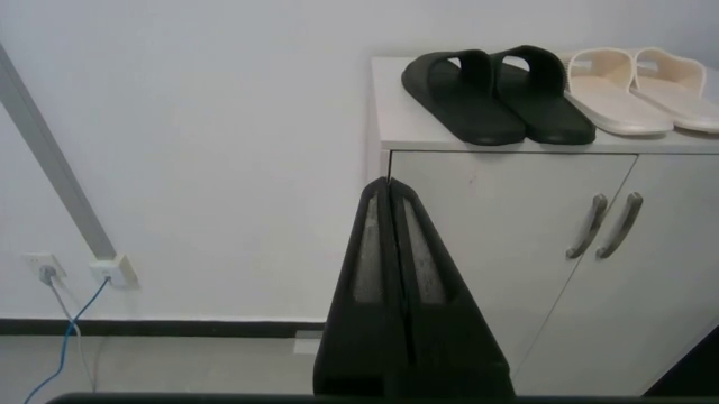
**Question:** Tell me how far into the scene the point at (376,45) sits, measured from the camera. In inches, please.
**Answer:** 20.2 inches

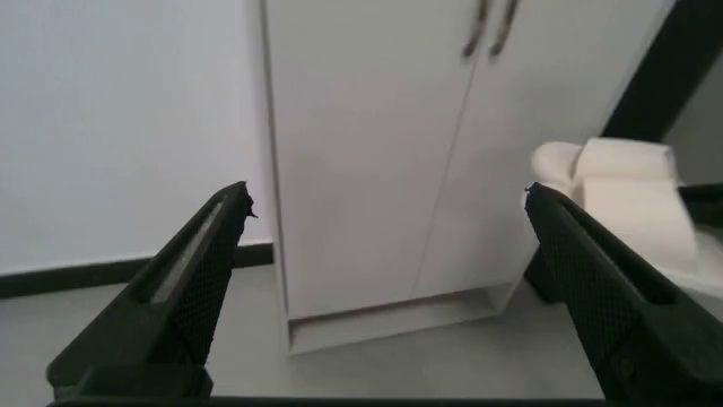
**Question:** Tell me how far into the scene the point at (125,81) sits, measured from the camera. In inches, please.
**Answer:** 21.4 inches

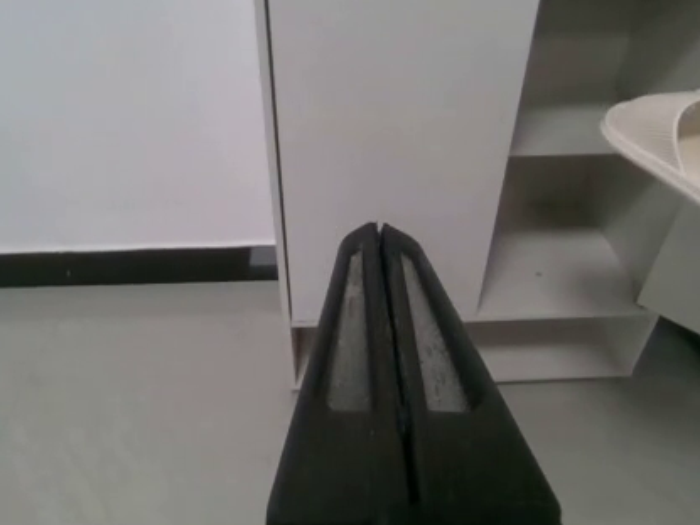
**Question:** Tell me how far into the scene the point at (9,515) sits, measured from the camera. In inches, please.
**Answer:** 23.7 inches

